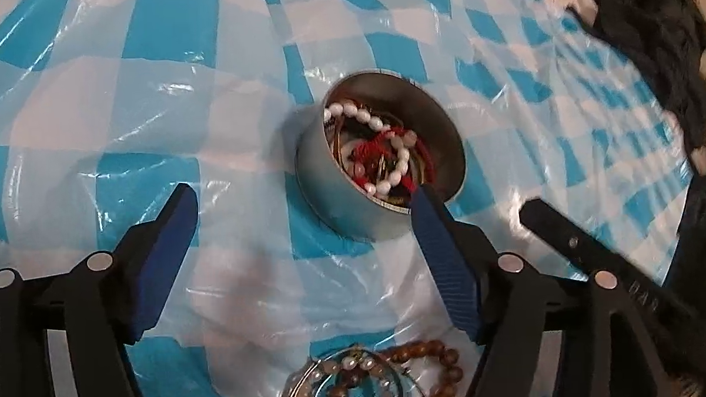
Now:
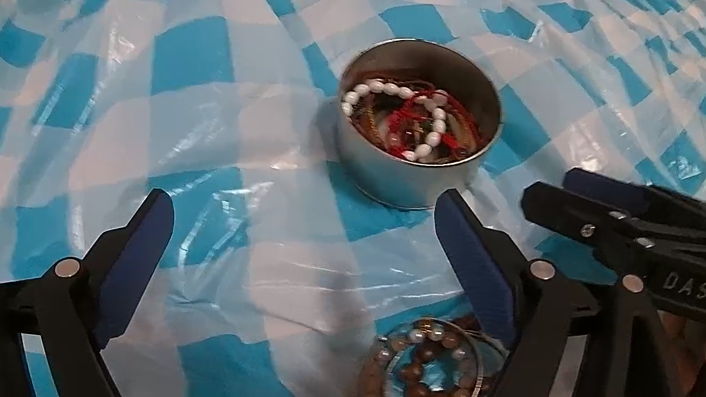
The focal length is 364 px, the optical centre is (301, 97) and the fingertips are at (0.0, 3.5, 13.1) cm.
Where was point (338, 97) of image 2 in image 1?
[315, 111]
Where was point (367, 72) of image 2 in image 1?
[347, 93]
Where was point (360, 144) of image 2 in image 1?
[328, 165]
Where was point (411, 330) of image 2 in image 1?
[343, 356]
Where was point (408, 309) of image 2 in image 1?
[341, 335]
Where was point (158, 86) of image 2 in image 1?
[132, 49]
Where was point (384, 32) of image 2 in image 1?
[366, 55]
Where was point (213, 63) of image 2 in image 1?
[196, 41]
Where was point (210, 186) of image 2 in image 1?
[165, 173]
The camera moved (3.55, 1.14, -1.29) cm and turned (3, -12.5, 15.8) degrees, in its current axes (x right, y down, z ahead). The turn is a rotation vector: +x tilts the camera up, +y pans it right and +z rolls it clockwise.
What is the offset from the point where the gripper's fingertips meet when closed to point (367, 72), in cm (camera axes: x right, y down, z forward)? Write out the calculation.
In image 1: (347, 93)
Lens distortion: small
Without the rotation = (347, 93) rotated by (-3, 12.5, -15.8) degrees = (430, 88)
Parallax in x = 430 - 367 = 63 px
Pixels from centre = 430 - 301 = 129 px
Depth = (focal length * move right - pixels from centre * move ahead) / parallax = (364 * 3.55 - 129 * (-1.29)) / 63 = (1292.2 - (-166.41)) / 63 = 1458.61 / 63 = 23.2 cm
Right of the camera = (x - centre x) * depth / focal length = (367 - 301) * 23.2 / 364 = 4.2 cm
Down from the camera = (y - centre y) * depth / focal length = (72 - 97) * 23.2 / 364 = -1.6 cm
From the fingertips = (right, down, depth) - fingertips = (4.2, -1.6, 23.2) - (0.0, 3.5, 13.1) = (4.2, -5.1, 10.1) cm
Would closing now pinch that exact spot? no
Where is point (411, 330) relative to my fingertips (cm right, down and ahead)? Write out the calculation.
In image 1: (343, 356)
Lens distortion: large, but it mostly cancels out here
Without the rotation = (343, 356) rotated by (-3, 12.5, -15.8) degrees = (512, 371)
Parallax in x = 512 - 411 = 101 px
Pixels from centre = 512 - 301 = 211 px
Depth = (focal length * move right - pixels from centre * move ahead) / parallax = (364 * 3.55 - 211 * (-1.29)) / 101 = (1292.2 - (-272.19)) / 101 = 1564.39 / 101 = 15.5 cm
Right of the camera: about 5.7 cm
Down from the camera: about 12.2 cm
From the fingertips = (right, down, depth) - fingertips = (5.7, 12.2, 15.5) - (0.0, 3.5, 13.1) = (5.7, 8.7, 2.4) cm
Would closing now pinch that exact spot? no
